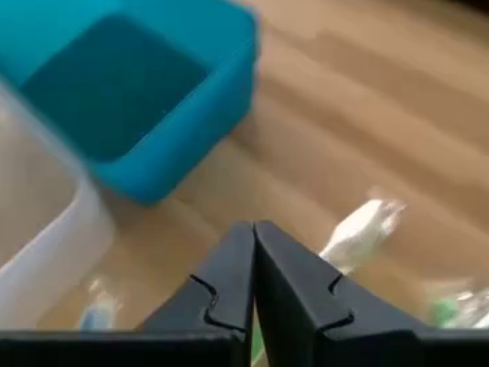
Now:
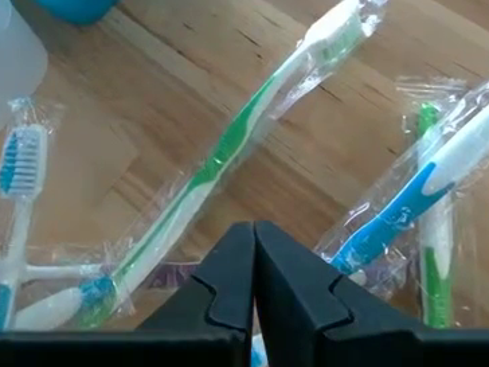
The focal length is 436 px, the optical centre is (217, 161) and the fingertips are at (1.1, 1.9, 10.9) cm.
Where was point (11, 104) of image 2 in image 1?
[89, 285]
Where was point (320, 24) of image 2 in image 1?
[347, 223]
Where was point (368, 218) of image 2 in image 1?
out of view
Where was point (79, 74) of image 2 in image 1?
[140, 247]
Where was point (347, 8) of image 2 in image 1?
[369, 212]
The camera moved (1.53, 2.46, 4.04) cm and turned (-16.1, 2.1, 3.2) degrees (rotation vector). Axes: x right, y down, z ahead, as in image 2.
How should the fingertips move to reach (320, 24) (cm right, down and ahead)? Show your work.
In image 1: (347, 223)
Lens distortion: small
With the camera's turn undone = (347, 223) rotated by (16.1, -2.1, -3.2) degrees = (330, 93)
Disparity in y = 93 - 24 = 69 px
Pixels from centre = 93 - 161 = -68 px
Depth = (focal length × move down - pixels from centre × move ahead) / disparity = (436 × 2.46 - (-68) × 4.04) / 69 = (1072.56 - (-274.72)) / 69 = 1347.28 / 69 = 19.5 cm
Right of the camera = (x - centre x) × depth / focal length = (320 - 217) × 19.5 / 436 = 4.6 cm
Down from the camera = (y - centre y) × depth / focal length = (24 - 161) × 19.5 / 436 = -6.1 cm
Offset = (right, down, depth) - fingertips = (4.6, -6.1, 19.5) - (1.1, 1.9, 10.9) = (3.5, -8.0, 8.6) cm
Would the fingertips close on that exact spot? no
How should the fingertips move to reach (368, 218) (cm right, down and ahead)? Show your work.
In image 1: out of view, so can't triangulate
Depth by eye ≈ 17.9 cm
Right of the camera = (x - centre x) × depth / focal length = (368 - 217) × 17.9 / 436 = 6.2 cm
Down from the camera = (y - centre y) × depth / focal length = (218 - 161) × 17.9 / 436 = 2.3 cm
Offset = (right, down, depth) - fingertips = (6.2, 2.3, 17.9) - (1.1, 1.9, 10.9) = (5.1, 0.4, 7.0) cm
Would the fingertips close on that exact spot? no
